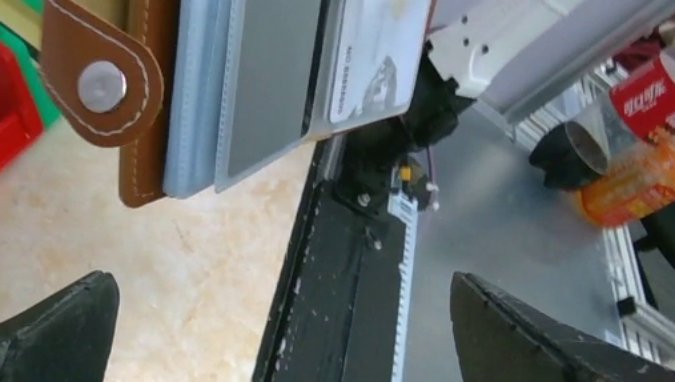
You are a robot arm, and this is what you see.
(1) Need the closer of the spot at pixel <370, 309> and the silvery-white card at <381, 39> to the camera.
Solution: the silvery-white card at <381, 39>
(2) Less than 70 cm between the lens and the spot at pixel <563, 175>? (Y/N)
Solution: N
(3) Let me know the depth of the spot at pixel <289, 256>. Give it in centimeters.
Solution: 54.1 cm
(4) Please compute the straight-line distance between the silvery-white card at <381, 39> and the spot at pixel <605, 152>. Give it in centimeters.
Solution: 82.5 cm
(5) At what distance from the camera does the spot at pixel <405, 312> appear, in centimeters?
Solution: 58.8 cm
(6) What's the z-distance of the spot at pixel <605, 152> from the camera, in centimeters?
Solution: 93.6 cm
